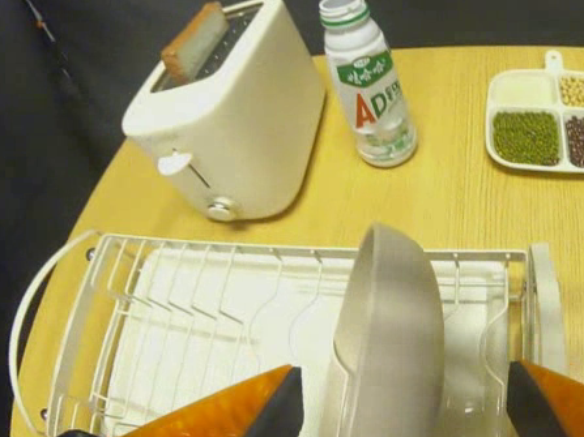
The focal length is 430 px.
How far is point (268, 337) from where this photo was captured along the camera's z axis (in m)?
0.35

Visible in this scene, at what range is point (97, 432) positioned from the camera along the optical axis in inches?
13.88

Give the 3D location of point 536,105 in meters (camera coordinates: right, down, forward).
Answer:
(0.250, -0.140, 0.382)

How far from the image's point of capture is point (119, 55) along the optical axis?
28.14 inches

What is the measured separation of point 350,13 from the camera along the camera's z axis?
0.28 metres

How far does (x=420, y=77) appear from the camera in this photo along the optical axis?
1.614 ft

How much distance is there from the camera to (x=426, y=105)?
45.9 cm

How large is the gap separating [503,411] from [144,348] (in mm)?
329

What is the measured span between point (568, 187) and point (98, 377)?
0.52m

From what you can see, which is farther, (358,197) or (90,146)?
(90,146)

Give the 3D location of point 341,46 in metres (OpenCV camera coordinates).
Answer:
(0.031, -0.151, 0.304)

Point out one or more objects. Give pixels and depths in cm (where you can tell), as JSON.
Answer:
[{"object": "bottle", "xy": [367, 84], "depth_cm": 32.8}, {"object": "plate", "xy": [379, 397]}, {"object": "dish rack", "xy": [180, 325], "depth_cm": 39.6}, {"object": "toaster", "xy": [226, 110], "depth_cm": 32.5}]

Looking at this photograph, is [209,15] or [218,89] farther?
[209,15]

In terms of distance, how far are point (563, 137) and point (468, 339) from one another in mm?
243

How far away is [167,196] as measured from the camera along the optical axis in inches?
20.99

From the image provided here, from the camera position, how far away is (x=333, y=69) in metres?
0.33

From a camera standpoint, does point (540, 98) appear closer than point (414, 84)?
Yes

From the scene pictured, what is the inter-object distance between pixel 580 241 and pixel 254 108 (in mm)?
307
